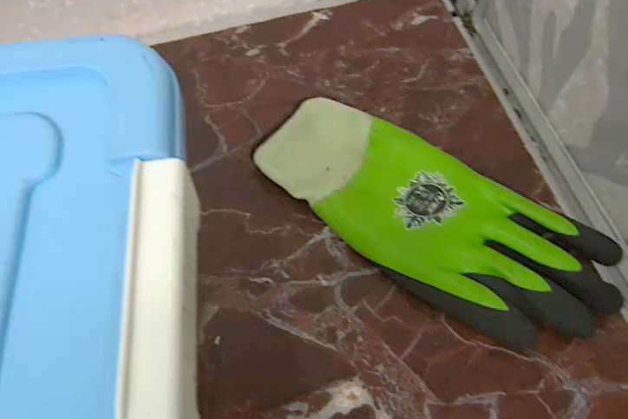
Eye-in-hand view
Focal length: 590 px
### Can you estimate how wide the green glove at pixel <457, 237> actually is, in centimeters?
Somewhere near 9.3 centimeters.

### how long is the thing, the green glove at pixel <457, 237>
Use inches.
9.4 inches.

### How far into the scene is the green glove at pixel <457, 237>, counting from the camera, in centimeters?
Roughly 37.3 centimeters.

